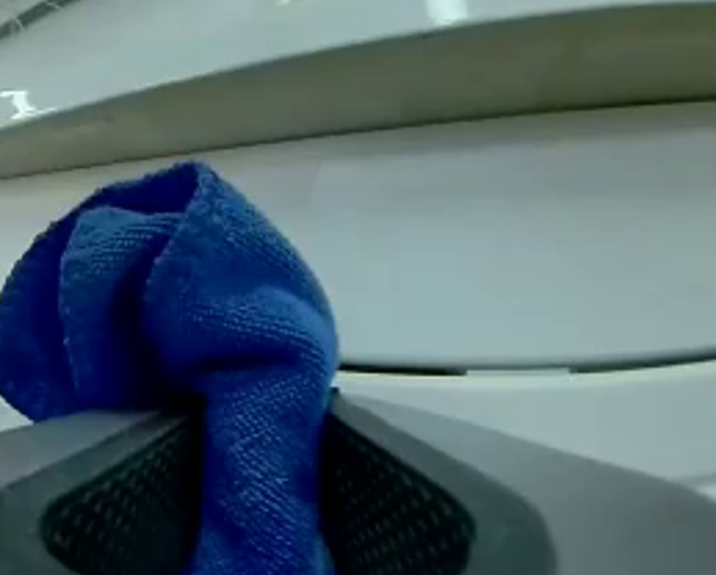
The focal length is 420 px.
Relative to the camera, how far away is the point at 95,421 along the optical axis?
80mm

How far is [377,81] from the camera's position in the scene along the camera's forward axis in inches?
5.78

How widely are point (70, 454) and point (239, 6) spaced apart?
151.9 cm

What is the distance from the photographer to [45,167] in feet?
0.675

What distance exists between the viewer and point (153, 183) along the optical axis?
9.0 cm

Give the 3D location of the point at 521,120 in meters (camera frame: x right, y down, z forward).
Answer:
(0.067, -0.063, 0.155)

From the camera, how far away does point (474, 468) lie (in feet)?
0.250

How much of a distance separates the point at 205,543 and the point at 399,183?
0.427 ft

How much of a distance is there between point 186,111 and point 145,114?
23mm

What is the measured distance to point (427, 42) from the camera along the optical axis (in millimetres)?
131

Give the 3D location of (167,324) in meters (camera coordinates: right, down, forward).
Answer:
(-0.041, 0.009, 0.086)

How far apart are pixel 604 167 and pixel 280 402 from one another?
133 mm

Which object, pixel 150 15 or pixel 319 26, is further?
pixel 150 15

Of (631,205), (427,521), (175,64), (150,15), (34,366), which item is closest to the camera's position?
(427,521)

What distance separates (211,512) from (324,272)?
83 mm

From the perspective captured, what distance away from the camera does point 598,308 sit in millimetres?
124

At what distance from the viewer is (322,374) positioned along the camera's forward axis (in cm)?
10.2

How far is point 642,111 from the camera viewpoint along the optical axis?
14.4cm

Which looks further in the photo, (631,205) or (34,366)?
(631,205)

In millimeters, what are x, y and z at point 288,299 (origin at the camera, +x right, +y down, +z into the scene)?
(-16, 3, 99)

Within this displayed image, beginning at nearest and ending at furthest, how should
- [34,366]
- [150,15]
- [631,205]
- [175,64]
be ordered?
[34,366] → [631,205] → [175,64] → [150,15]

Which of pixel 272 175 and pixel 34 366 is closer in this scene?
pixel 34 366

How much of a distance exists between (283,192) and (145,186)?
80 mm
